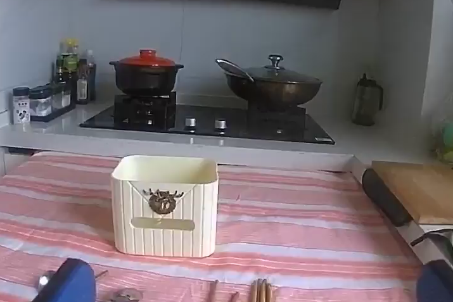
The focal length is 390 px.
width across the red-lidded pot = 0.205m
the red-lidded pot at 146,75 to the wooden cutting board at 435,194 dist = 0.909m
